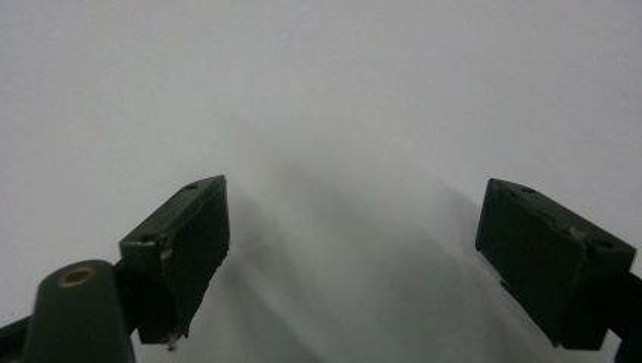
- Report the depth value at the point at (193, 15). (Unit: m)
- About 0.19 metres.
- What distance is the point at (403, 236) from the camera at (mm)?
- The depth is 132 millimetres.
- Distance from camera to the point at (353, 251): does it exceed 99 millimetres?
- yep
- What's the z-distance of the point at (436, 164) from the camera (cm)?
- The camera is 15 centimetres from the point at (436, 164).
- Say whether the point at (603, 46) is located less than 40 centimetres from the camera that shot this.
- yep
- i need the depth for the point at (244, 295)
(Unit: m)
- I'd estimate 0.12 metres.
